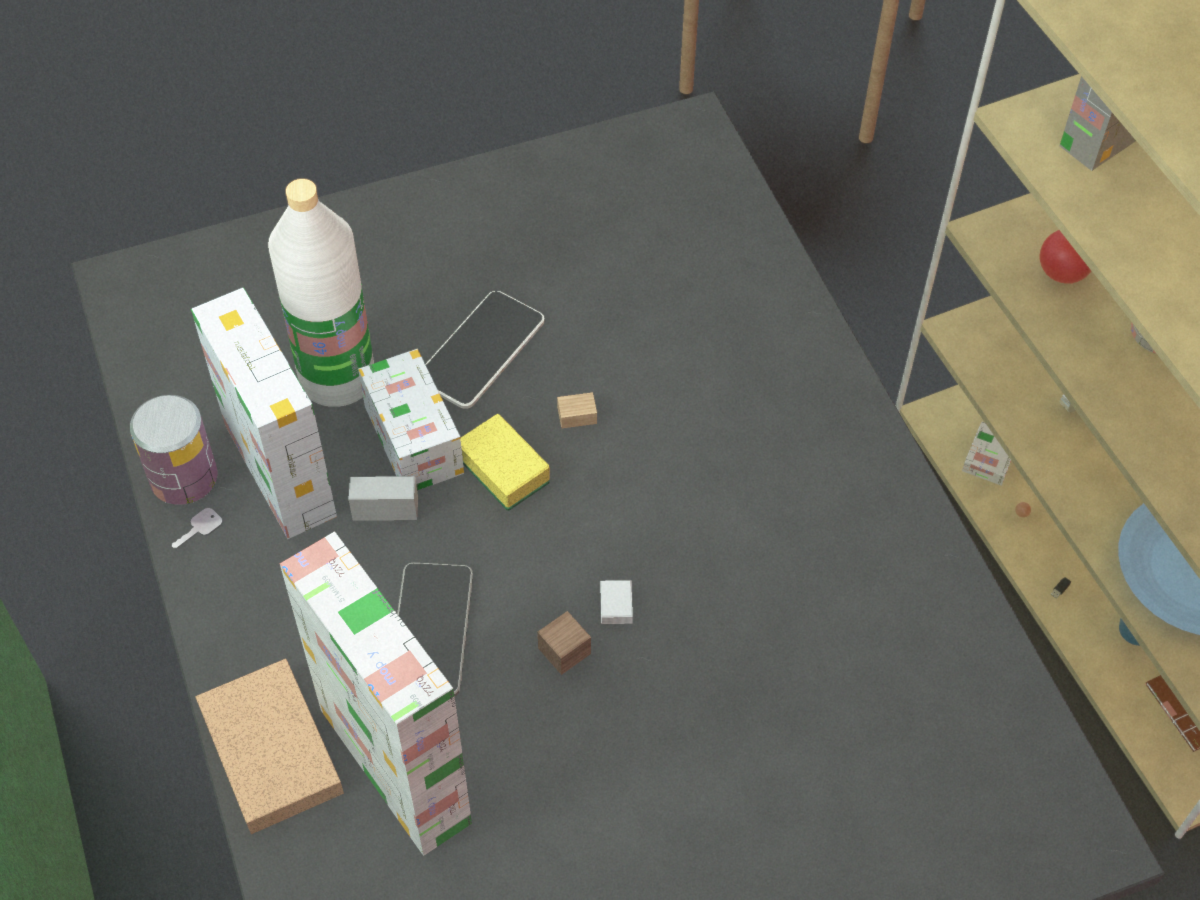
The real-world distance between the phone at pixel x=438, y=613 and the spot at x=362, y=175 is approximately 6 ft.
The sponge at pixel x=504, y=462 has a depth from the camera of 6 ft.
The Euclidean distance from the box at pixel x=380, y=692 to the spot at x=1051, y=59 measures 9 ft.
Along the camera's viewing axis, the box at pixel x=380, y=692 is 5 ft out.
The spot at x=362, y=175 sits 11 ft from the camera.
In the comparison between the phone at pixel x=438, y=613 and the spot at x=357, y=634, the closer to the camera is the spot at x=357, y=634.
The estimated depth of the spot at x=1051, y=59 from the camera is 12 ft.
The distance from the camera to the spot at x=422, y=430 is 6 ft.
